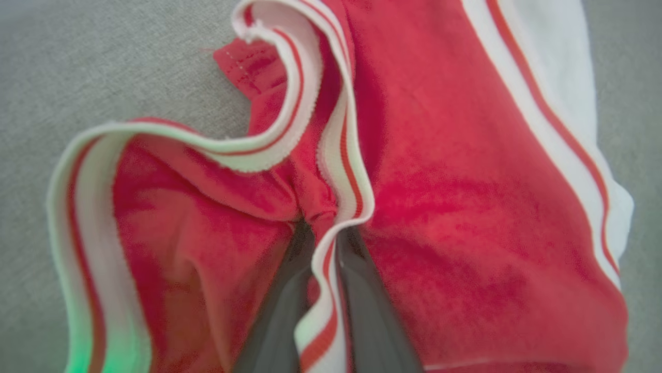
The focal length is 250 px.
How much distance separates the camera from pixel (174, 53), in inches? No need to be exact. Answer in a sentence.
The camera is 4 inches from pixel (174, 53).
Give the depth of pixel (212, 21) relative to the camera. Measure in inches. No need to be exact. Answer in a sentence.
Its depth is about 5 inches.
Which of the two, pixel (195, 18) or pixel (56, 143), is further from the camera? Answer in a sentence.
Pixel (195, 18) is farther.
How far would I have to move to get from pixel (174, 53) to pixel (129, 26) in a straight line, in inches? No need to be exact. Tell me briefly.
About 1 inch.
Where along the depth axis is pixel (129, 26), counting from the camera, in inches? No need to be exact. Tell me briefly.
Depth: 4 inches.
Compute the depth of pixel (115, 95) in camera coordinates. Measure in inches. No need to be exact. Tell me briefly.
About 4 inches from the camera.
